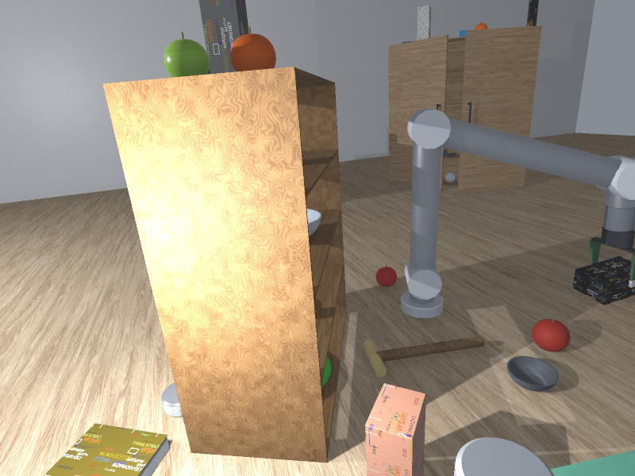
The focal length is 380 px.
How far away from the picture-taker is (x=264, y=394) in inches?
25.40

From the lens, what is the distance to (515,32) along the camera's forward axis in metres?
2.115

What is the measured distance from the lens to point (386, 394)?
1.931 feet

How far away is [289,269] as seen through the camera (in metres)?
0.558

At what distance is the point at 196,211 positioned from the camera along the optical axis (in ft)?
1.794

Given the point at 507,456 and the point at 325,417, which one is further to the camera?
the point at 325,417

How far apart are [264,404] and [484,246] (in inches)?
48.13

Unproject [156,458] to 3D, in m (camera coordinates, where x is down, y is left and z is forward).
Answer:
(0.402, 0.292, 0.695)

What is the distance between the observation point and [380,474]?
0.556m

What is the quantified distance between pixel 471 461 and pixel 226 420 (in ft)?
1.681

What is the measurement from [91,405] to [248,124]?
0.758 m

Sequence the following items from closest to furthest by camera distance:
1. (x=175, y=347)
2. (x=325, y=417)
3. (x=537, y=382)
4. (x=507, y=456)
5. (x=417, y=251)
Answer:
(x=507, y=456) < (x=175, y=347) < (x=325, y=417) < (x=537, y=382) < (x=417, y=251)

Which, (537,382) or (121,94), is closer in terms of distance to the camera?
(121,94)

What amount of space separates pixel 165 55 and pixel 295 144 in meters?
0.262

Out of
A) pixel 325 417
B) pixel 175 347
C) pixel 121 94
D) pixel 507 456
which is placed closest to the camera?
pixel 507 456

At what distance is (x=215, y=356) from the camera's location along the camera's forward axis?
63.2 centimetres

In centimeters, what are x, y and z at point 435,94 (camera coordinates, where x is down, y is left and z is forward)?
(-88.0, -72.0, 233.6)

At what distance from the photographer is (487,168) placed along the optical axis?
2356mm

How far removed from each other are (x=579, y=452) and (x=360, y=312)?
23.78 inches

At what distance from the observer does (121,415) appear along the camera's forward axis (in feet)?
2.696

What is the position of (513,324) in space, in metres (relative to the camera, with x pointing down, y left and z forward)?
(0.235, -0.531, 1.033)

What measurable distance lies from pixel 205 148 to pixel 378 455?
492 millimetres

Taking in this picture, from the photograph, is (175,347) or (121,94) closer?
(121,94)
